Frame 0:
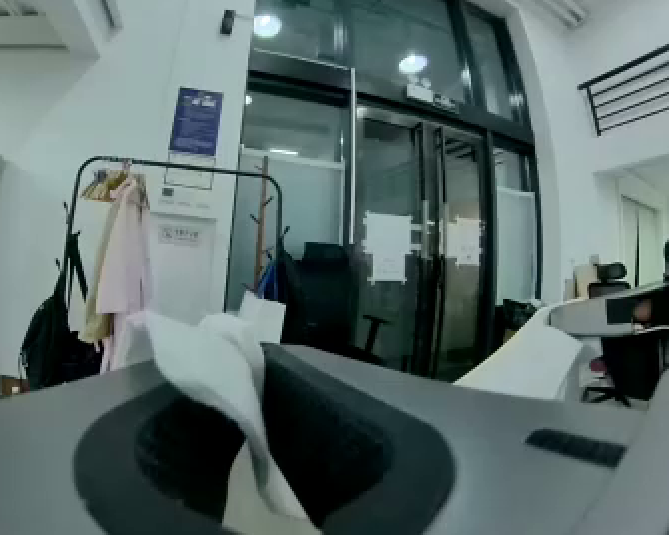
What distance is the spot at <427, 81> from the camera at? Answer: 2.68 metres
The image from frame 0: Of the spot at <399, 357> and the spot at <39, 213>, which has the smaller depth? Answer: the spot at <39, 213>
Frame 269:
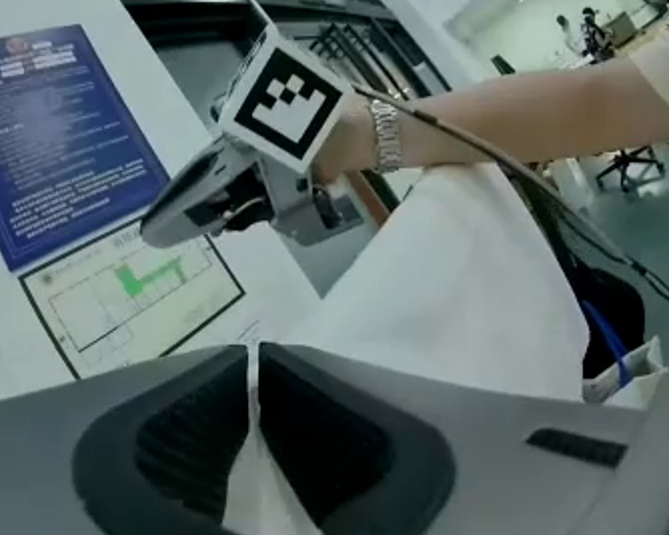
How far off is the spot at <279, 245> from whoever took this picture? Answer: 0.61 metres
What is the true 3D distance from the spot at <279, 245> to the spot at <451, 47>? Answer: 4.10 metres
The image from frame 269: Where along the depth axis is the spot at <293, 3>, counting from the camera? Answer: 1.43 metres
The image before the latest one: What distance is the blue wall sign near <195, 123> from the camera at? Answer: 1.60 metres
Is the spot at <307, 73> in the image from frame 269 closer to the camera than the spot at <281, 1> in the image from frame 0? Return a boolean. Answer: true
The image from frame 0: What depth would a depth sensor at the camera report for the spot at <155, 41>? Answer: 1.42 metres
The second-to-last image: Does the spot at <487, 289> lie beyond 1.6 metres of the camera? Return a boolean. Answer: true
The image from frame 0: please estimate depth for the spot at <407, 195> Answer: 2.74 metres
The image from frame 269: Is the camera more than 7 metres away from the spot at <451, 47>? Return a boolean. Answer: false
